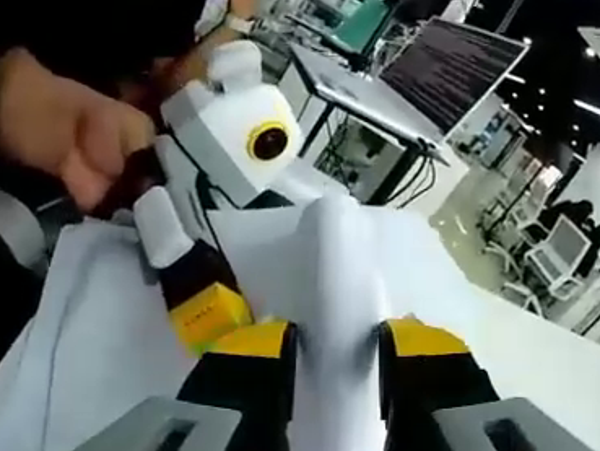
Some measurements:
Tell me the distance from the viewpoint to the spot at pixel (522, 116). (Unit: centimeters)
427.8 centimeters.
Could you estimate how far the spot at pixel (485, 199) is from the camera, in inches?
182.8 inches.
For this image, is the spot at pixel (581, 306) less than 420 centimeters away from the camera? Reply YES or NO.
YES.
